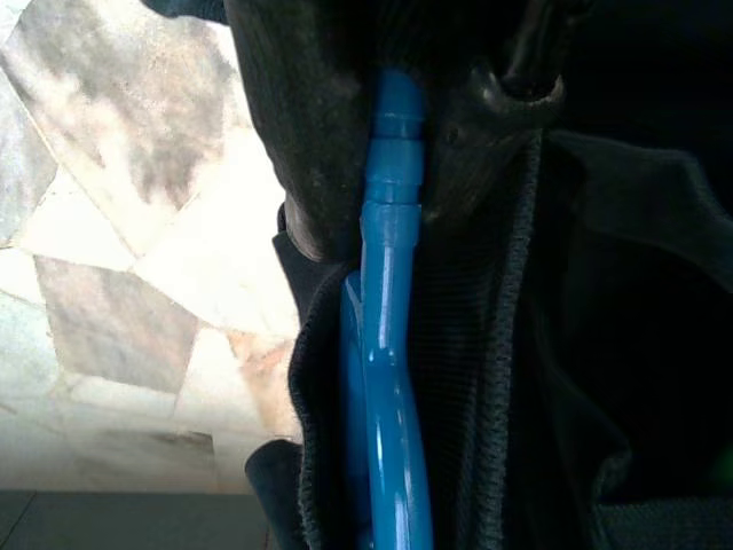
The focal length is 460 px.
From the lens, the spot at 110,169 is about 73 cm away.
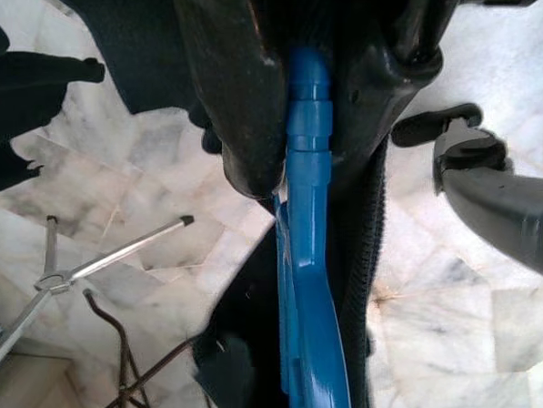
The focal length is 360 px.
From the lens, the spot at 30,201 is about 110 cm away.
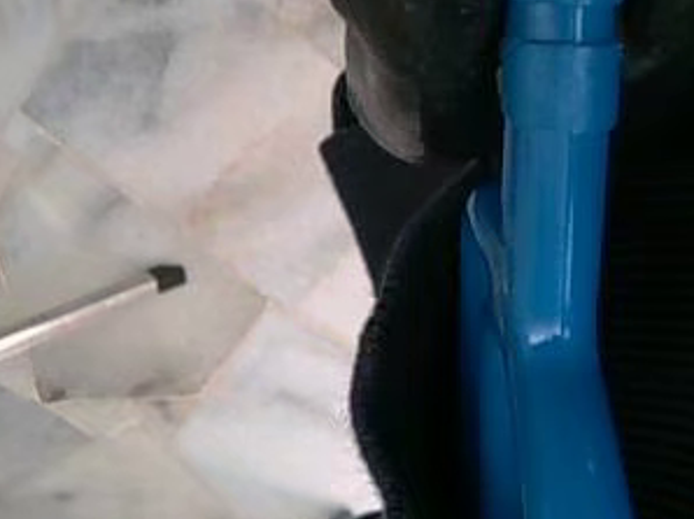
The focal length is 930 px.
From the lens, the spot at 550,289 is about 7 cm away.
